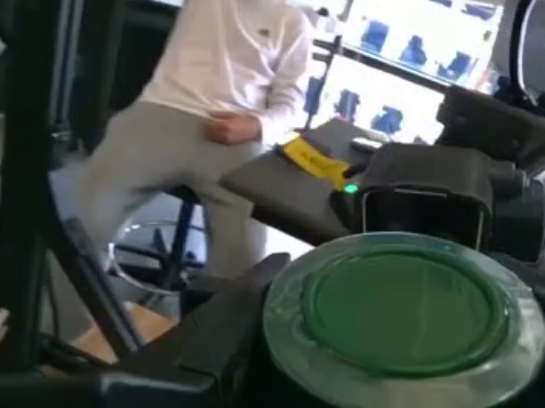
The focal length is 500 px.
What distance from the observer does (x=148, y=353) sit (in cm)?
6.7

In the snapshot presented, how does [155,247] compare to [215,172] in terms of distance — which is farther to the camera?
[155,247]

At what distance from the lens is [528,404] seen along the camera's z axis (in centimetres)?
6.6

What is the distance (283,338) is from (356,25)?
2.59 metres

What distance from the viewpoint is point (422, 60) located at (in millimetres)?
2395

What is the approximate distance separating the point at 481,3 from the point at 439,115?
92.66 inches

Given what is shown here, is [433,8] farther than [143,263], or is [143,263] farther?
[433,8]

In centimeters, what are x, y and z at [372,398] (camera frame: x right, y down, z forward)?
(1.4, 2.6, 6.6)

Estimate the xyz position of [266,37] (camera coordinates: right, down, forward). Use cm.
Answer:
(-1.3, -48.6, 145.0)

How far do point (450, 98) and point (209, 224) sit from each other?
113.8 cm

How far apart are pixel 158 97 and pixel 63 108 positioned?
40.94 inches

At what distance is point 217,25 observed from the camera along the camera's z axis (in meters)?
1.41

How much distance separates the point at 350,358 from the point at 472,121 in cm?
18.3

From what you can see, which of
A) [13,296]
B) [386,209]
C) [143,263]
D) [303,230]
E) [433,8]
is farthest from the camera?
[433,8]

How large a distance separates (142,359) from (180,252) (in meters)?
1.71

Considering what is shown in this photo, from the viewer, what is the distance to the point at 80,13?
394 millimetres

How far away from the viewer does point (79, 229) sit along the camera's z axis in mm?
460

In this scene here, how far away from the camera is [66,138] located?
43.0 cm

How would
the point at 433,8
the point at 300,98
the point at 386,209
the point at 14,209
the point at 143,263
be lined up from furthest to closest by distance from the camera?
the point at 433,8 → the point at 143,263 → the point at 300,98 → the point at 14,209 → the point at 386,209

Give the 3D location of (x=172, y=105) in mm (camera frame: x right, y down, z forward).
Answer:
(-266, -273, 1403)

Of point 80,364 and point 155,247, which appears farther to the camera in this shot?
point 155,247

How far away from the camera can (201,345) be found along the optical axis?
0.222ft

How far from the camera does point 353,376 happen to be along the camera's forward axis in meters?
0.07
